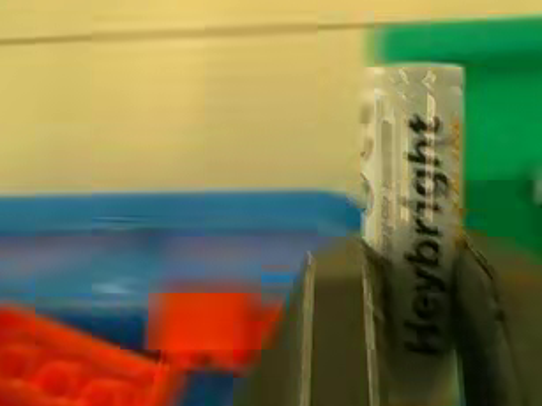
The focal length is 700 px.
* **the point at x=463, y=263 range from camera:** 3.3 in
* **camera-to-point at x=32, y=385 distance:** 8.2 in
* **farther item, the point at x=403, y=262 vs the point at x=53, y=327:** the point at x=53, y=327
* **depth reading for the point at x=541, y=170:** 8.5 in
